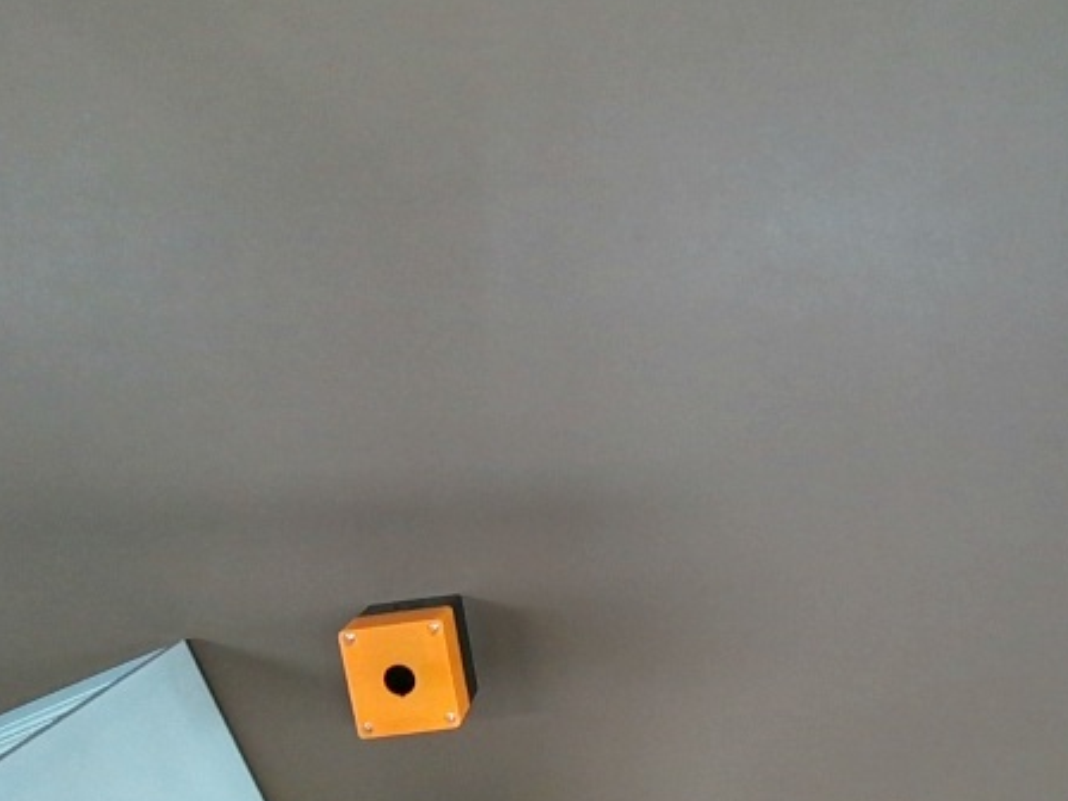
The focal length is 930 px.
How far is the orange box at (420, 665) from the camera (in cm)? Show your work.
Actual span ≈ 8.2 cm
Opposite edges: (347, 678), (469, 658)
Span in the image = √((469 − 347)² + (678 − 658)²) = 124 px
Distance = focal length × actual span / span in the image = 930 × 8.2 / 124 = 61.5 cm
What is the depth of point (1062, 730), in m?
0.678
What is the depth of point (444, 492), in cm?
66.0
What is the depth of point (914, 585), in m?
0.663
